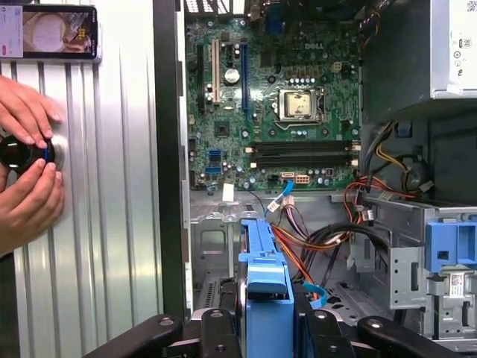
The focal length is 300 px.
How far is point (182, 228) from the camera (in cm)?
26.9
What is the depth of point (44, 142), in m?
0.402
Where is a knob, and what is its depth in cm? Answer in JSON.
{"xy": [19, 156], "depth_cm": 38.5}
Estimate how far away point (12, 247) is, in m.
0.420
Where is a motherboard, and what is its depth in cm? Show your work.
Pixel: (273, 102)
Opposite edges: (273, 29), (273, 189)
Apparent size = 189 - 29 = 160 px
Actual size ≈ 22.4 cm
Distance = focal length · actual size / apparent size = 300 · 22.4 / 160 = 42.0 cm
